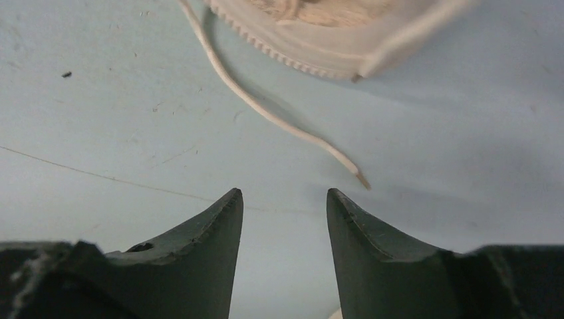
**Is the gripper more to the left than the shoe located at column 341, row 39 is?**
yep

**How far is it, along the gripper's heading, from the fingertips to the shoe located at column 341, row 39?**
2.0 in

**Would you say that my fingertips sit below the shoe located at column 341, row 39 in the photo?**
yep

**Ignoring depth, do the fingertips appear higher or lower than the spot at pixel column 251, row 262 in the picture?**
higher

